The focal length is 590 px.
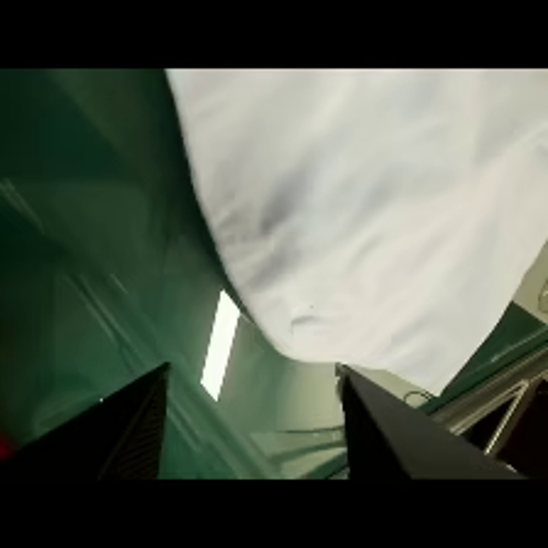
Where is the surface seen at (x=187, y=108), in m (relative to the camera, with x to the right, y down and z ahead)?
(-0.020, -0.052, 0.173)

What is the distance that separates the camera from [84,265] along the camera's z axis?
0.602 feet

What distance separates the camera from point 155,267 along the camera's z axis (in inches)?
7.98

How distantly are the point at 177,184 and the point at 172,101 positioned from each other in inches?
1.11

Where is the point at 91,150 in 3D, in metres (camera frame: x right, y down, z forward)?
(-0.045, -0.037, 0.162)

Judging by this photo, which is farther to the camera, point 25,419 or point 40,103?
point 25,419

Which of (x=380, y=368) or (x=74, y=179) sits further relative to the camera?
(x=380, y=368)

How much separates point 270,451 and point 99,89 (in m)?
0.246

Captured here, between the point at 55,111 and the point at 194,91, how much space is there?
4.2 cm

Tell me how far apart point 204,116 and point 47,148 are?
0.048 metres

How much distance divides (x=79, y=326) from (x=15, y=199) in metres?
0.055

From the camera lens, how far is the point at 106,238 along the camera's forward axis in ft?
0.599

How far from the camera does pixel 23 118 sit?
14.6 cm

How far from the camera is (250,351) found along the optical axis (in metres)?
0.270

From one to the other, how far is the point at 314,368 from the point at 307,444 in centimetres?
7.5

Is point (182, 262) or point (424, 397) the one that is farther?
point (424, 397)

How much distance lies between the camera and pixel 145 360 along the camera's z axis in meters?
0.228

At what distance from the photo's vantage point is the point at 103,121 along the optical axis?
0.160 meters

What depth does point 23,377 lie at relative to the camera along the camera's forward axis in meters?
0.194

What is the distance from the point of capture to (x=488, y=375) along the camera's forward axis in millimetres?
537

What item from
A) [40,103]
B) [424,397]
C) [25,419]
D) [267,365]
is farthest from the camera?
[424,397]

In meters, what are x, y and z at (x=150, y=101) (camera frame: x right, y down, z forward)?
(-0.029, -0.051, 0.165)

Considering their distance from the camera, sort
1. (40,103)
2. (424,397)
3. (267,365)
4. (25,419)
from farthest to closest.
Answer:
(424,397)
(267,365)
(25,419)
(40,103)
